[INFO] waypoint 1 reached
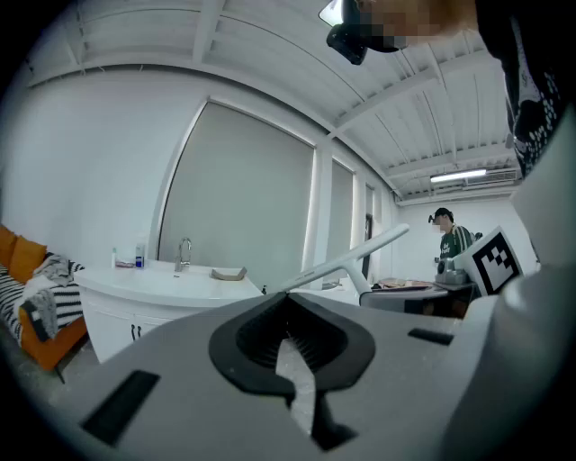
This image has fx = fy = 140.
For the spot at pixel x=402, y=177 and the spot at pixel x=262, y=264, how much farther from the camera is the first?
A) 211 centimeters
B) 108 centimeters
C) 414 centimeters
B) 108 centimeters
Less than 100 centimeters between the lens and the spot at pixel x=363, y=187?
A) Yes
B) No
B) No
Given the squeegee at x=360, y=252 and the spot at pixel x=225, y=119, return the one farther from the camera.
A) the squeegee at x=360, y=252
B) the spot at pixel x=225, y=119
B) the spot at pixel x=225, y=119
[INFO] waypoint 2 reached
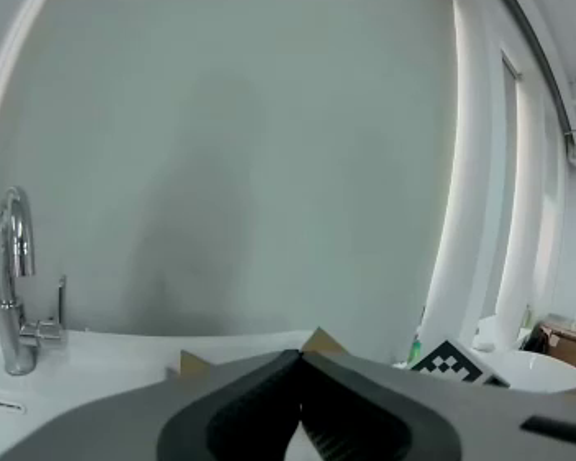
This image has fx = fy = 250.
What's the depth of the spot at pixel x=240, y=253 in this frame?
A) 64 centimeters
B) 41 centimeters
A) 64 centimeters
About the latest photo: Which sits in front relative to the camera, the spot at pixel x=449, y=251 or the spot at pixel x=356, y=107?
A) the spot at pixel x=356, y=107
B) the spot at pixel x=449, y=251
A) the spot at pixel x=356, y=107
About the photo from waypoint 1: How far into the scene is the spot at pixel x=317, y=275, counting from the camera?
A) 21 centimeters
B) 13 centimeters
A) 21 centimeters
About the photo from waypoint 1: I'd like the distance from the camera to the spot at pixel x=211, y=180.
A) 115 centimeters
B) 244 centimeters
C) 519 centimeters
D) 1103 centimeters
A) 115 centimeters
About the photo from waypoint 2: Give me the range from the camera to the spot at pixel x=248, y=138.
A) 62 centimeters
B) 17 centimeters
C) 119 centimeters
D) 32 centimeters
A) 62 centimeters
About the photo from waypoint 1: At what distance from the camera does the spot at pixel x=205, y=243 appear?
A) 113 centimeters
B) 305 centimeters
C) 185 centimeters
A) 113 centimeters
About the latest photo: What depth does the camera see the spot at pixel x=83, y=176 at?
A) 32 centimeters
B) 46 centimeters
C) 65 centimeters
B) 46 centimeters
